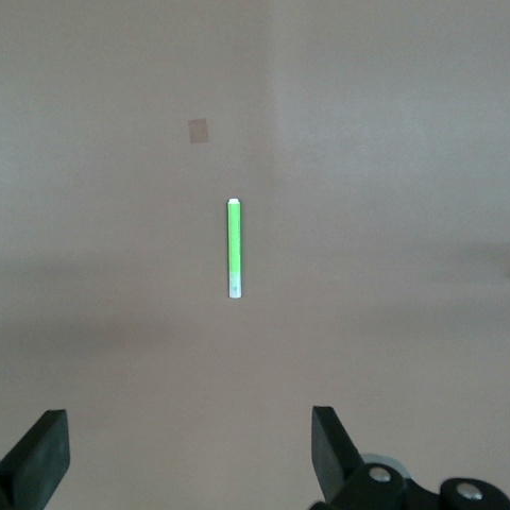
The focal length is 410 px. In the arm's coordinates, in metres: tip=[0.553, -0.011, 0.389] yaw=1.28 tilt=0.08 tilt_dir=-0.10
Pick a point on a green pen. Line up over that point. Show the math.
Green pen: pixel (234, 204)
Going straight down, the gripper lands at: (205, 256)
Gap right in the picture ~ 0.040 m
Gap up in the picture ~ 0.069 m
Picture right, in the arm's axes = (cos(yaw), sin(yaw)) = (cos(1.28), sin(1.28)) = (0.287, 0.958)
Picture up, in the arm's axes = (-sin(yaw), cos(yaw)) = (-0.958, 0.287)
Move = gap right * picture right + gap up * picture up = 0.040 * (0.287, 0.958) + 0.069 * (-0.958, 0.287) = (-0.055, 0.058) m
Goal = tip + move = (0.553, -0.011) + (-0.055, 0.058) = (0.498, 0.047) m
Distance to move = sqrt((-0.055)**2 + 0.058**2) = 0.080 m
Lined up before moving (within 0.02 m)? 0.080 >= 0.02, so no
